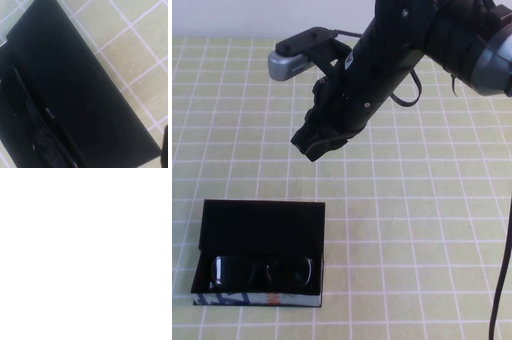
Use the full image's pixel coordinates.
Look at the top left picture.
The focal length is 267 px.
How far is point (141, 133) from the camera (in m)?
0.22
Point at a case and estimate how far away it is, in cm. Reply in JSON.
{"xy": [83, 105], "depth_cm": 23.9}
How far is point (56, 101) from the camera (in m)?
0.25
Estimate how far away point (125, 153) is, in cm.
22.7
